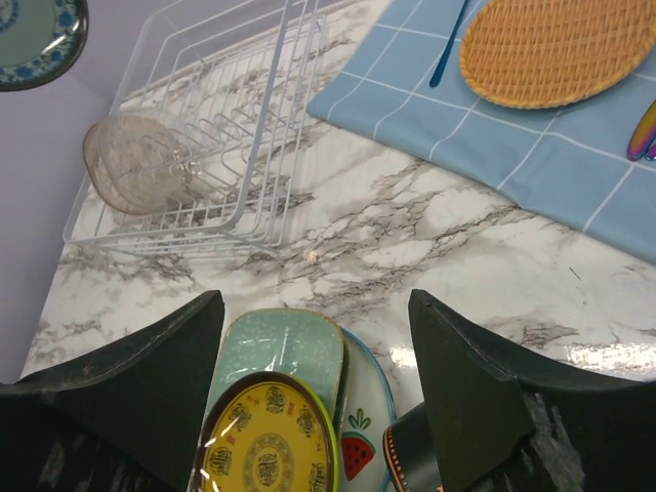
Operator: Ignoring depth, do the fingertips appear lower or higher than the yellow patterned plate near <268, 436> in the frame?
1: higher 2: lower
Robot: 1
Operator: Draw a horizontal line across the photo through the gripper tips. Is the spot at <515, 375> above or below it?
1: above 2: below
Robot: 2
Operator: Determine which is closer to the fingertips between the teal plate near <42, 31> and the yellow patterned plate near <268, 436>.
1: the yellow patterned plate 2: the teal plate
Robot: 1
